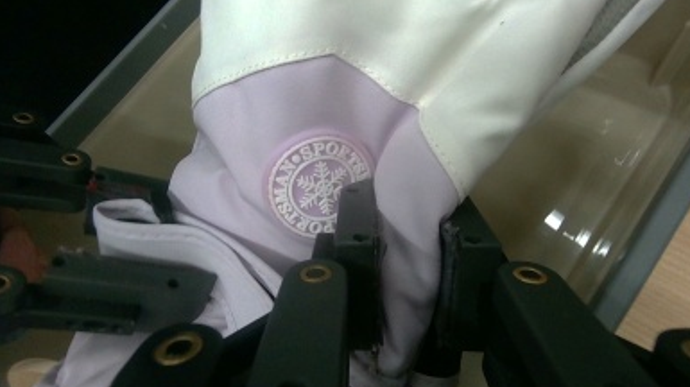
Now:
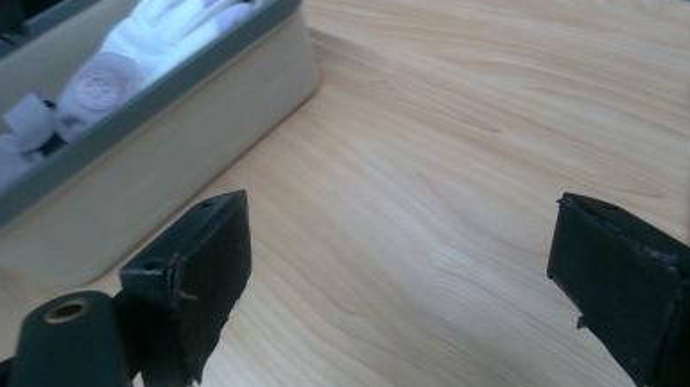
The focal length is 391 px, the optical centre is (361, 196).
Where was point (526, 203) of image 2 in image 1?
out of view
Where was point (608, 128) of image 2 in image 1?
out of view
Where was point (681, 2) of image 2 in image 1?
out of view
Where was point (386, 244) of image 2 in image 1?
out of view
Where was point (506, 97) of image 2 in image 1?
out of view
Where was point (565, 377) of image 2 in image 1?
out of view
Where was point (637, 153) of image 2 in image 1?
out of view
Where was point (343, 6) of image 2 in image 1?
out of view
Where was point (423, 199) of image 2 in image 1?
out of view
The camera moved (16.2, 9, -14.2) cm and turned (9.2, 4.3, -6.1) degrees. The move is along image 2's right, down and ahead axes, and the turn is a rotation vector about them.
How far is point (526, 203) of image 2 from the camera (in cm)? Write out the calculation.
Same point in image 1: out of view, so can't triangulate
Depth by eye: about 22.8 cm
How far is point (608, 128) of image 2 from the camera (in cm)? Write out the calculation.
Same point in image 1: out of view, so can't triangulate
Depth by eye: about 24.6 cm
